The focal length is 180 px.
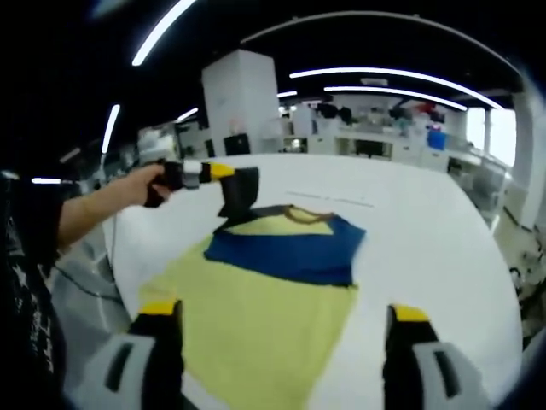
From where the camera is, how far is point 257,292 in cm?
27.4

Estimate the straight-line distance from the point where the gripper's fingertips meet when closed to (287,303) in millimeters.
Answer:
141

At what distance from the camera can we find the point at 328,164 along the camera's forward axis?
882 millimetres

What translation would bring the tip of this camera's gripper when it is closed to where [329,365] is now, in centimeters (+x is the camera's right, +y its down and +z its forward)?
(4.7, 11.9, 3.1)

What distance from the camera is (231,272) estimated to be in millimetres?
318

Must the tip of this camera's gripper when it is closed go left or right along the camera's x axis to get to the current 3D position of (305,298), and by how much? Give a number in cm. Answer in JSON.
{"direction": "right", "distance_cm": 2.7}

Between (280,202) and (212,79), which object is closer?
(280,202)

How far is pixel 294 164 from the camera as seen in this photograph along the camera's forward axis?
940mm

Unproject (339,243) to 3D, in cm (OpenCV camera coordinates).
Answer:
(11.6, 4.5, 34.3)

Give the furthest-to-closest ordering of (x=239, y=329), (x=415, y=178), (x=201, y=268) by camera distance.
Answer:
(x=415, y=178) → (x=201, y=268) → (x=239, y=329)

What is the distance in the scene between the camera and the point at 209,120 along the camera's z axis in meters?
2.75

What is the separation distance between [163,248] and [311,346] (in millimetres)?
428

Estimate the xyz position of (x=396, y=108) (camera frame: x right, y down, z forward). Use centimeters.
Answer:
(387.7, -379.6, 419.4)

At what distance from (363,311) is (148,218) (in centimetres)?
79.4

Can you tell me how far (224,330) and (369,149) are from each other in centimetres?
344.0

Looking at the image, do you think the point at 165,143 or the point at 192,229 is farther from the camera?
the point at 192,229

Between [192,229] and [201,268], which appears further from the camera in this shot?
[192,229]

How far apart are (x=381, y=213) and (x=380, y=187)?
0.641 ft

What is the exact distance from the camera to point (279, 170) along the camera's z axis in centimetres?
86.7

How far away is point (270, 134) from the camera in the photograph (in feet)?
8.67

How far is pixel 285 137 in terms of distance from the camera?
254.2 cm

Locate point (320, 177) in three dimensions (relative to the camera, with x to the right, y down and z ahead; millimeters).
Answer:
(164, -181, 719)

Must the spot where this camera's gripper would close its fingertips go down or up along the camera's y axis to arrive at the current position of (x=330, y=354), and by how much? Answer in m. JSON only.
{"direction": "down", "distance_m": 0.112}

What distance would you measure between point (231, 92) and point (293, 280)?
3.10m

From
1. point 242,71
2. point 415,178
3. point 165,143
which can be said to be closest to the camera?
point 165,143

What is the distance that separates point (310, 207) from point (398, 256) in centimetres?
27.6

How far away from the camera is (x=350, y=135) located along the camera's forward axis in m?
2.21
